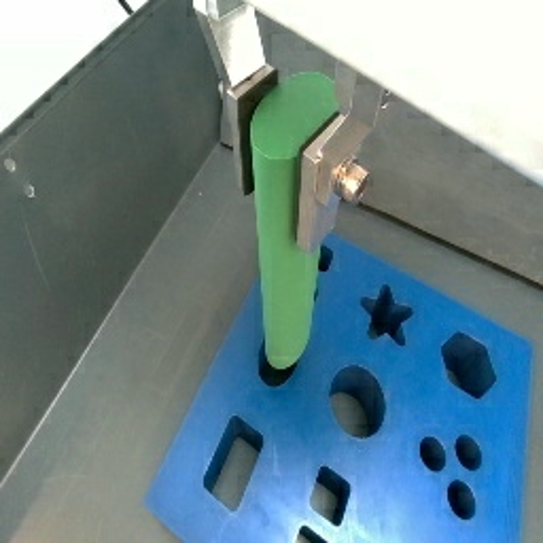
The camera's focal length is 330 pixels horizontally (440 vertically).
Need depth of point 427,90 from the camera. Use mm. Estimated at 69 mm.
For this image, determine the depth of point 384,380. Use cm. Looks like 26.5 cm.
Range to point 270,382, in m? 0.308 m.
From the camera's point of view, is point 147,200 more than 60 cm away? Nope.
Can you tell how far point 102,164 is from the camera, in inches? 12.4 in.
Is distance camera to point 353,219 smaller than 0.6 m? Yep.
